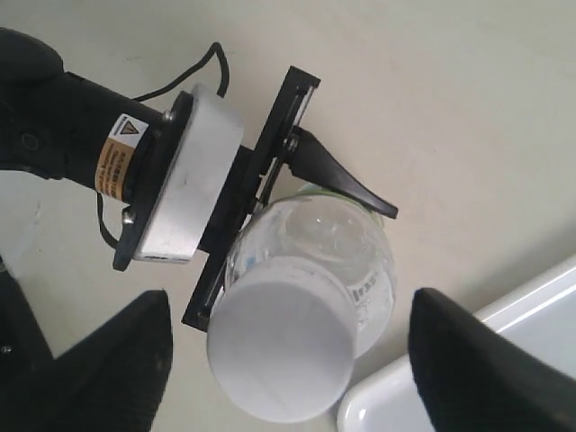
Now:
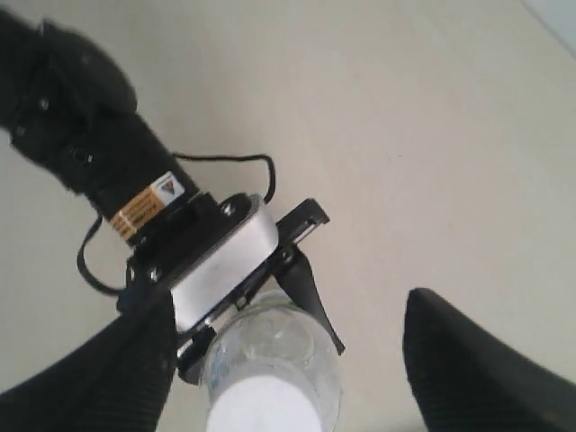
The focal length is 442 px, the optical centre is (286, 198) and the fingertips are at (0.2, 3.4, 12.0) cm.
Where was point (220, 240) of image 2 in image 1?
[176, 154]
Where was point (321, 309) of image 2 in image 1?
[351, 179]
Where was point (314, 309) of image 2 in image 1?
[341, 183]
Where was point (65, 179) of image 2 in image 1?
[37, 171]
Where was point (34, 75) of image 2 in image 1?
out of view
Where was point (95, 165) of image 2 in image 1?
[48, 141]
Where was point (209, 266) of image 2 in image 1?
[177, 184]
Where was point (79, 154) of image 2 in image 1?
[28, 139]
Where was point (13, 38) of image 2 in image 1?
out of view
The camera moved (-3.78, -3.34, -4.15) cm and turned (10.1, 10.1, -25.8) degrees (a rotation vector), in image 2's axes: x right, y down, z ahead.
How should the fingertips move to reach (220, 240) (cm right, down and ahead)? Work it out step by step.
In image 1: (176, 154)
Lens distortion: small
Corrected for the turn = (176, 154) rotated by (-10.1, -10.1, 25.8) degrees = (108, 166)
Parallax in x = 108 − 220 = -112 px
Pixels from centre = 108 − 286 = -178 px
Depth = (focal length × move right − pixels from centre × move ahead) ÷ parallax = (442 × (-3.78) − (-178) × (-4.15)) ÷ (-112) = (-1670.76 − 738.7) ÷ (-112) = -2409.46 ÷ (-112) = 21.5 cm
Right of the camera = (x − centre x) × depth ÷ focal length = (220 − 286) × 21.5 ÷ 442 = -3.2 cm
Down from the camera = (y − centre y) × depth ÷ focal length = (240 − 198) × 21.5 ÷ 442 = 2.0 cm
Offset = (right, down, depth) − fingertips = (-3.2, 2.0, 21.5) − (0.2, 3.4, 12.0) = (-3.4, -1.4, 9.5) cm
Between the fingers? no
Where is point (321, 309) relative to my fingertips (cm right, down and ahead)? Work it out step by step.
In image 1: (351, 179)
Lens distortion: small
Corrected for the turn = (351, 179) rotated by (-10.1, -10.1, 25.8) degrees = (260, 268)
Parallax in x = 260 − 321 = -61 px
Pixels from centre = 260 − 286 = -26 px
Depth = (focal length × move right − pixels from centre × move ahead) ÷ parallax = (442 × (-3.78) − (-26) × (-4.15)) ÷ (-61) = (-1670.76 − 107.9) ÷ (-61) = -1778.66 ÷ (-61) = 29.2 cm
Right of the camera = (x − centre x) × depth ÷ focal length = (321 − 286) × 29.2 ÷ 442 = 2.3 cm
Down from the camera = (y − centre y) × depth ÷ focal length = (309 − 198) × 29.2 ÷ 442 = 7.3 cm
Offset = (right, down, depth) − fingertips = (2.3, 7.3, 29.2) − (0.2, 3.4, 12.0) = (2.1, 3.9, 17.2) cm
Between the fingers? no
